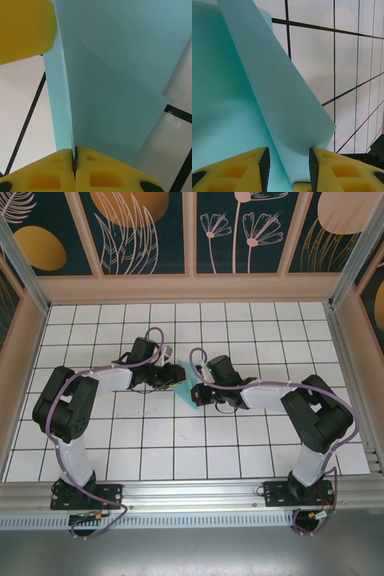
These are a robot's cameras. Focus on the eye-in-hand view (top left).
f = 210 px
Input: need to line up on the turquoise paper at (128, 61), how much each way
Give it in centimetres. A rough figure will do. Answer in a sentence.
Output: Correction is 3 centimeters to the right and 3 centimeters up.
Input: gripper pushed 2.3 centimeters where it points... still short of the turquoise paper at (128, 61)?
Output: Yes
